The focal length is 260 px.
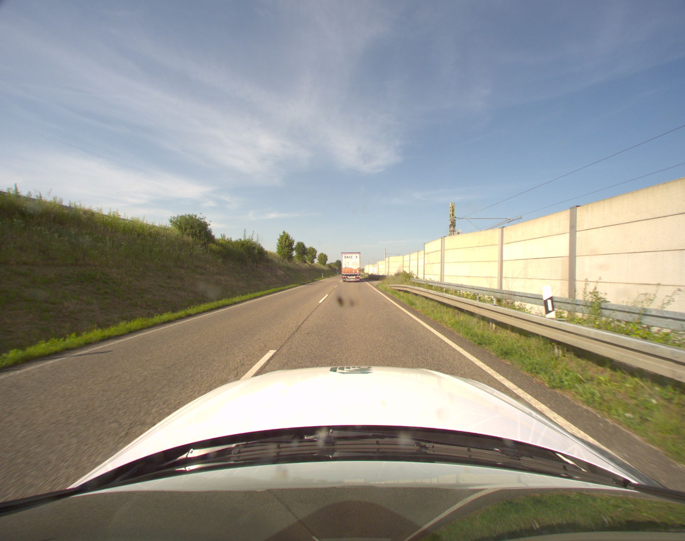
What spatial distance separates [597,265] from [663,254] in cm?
206

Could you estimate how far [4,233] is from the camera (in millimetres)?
9176

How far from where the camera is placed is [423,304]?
34.6ft

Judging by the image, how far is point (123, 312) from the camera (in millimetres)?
9221

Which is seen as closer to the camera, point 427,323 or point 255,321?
point 427,323

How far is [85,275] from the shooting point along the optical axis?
33.0 ft

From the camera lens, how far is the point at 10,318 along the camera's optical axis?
6.55 metres

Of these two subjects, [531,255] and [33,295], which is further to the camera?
[531,255]

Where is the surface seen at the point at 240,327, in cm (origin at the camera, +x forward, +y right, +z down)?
(704, -293, 159)

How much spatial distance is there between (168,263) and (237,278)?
610 cm

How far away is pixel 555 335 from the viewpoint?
3.96m

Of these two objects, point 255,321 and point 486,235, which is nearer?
point 255,321

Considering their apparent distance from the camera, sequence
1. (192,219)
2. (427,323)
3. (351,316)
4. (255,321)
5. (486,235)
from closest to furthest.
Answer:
(427,323) → (255,321) → (351,316) → (486,235) → (192,219)

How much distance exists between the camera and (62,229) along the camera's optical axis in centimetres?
1197

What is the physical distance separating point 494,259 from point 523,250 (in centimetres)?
243

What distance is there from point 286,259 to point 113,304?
144 ft

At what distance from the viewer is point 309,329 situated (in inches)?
265

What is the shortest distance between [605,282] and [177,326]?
14300 millimetres

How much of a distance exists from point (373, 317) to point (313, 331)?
2533 millimetres

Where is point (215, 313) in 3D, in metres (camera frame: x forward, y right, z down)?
(9.38, -4.83, 1.62)

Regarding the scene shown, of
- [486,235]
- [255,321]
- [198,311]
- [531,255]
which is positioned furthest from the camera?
[486,235]

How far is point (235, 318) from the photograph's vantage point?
8.24 m

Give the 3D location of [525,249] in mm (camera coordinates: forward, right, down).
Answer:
(13567, 9445, -1029)
